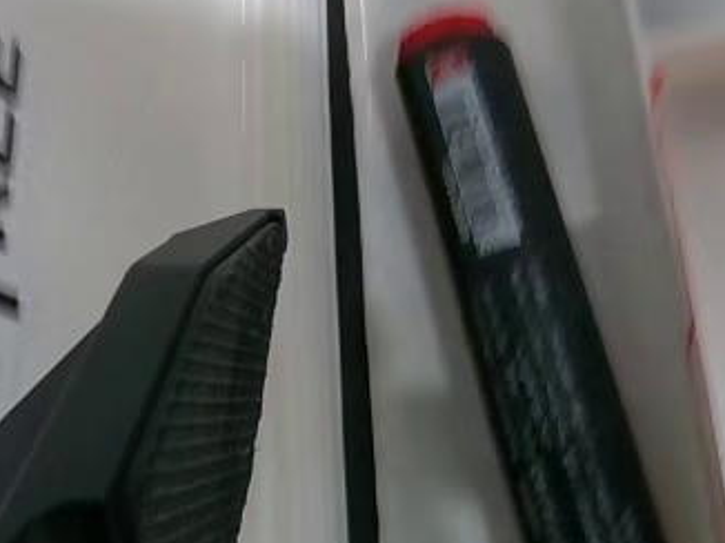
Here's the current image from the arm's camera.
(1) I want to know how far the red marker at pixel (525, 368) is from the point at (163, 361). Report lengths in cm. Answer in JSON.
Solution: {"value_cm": 5.7}
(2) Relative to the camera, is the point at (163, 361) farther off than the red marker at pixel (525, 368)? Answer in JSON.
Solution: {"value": false}
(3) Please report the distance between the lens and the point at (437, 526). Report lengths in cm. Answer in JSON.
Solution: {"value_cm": 13.0}
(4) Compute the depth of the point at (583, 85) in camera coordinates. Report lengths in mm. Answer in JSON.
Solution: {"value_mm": 136}
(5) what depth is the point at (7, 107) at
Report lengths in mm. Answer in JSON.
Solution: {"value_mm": 101}
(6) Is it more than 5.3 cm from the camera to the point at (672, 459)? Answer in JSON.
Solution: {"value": true}
